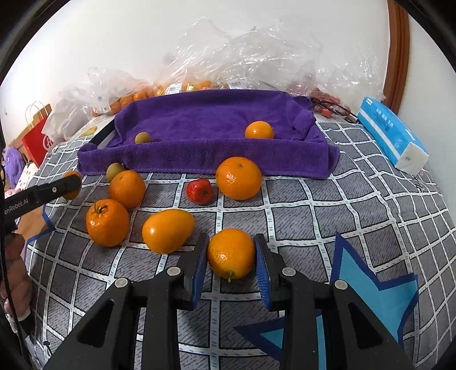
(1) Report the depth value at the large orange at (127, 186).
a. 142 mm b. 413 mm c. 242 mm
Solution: a.
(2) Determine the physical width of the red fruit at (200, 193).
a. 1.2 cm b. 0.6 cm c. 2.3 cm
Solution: c.
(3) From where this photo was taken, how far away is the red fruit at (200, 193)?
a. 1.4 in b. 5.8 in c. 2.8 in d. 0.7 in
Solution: b.
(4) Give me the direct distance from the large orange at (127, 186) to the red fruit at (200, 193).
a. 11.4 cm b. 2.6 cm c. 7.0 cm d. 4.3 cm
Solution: c.
